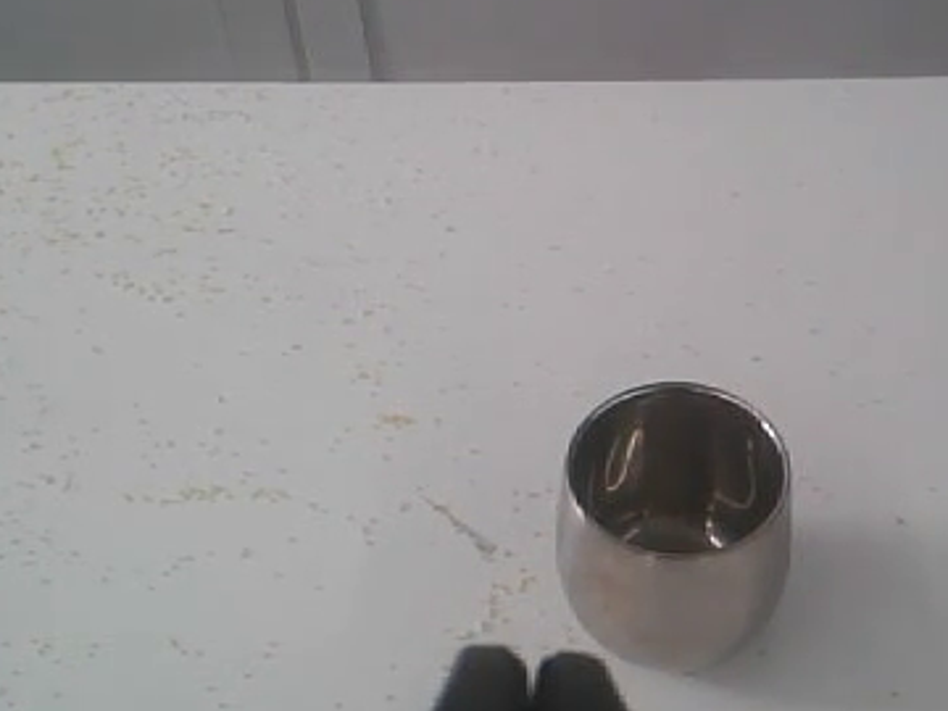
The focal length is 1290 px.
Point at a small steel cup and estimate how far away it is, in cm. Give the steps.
Pixel: (678, 475)
Endpoints: (669, 667), (679, 382)
Apparent size = sqrt((679 - 669)^2 + (667 - 382)^2) = 285 px
Actual size ≈ 9.1 cm
Depth = focal length * actual size / apparent size = 1290 * 9.1 / 285 = 41.2 cm
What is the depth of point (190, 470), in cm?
50.2
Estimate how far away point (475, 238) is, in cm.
58.5
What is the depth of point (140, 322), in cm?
55.9
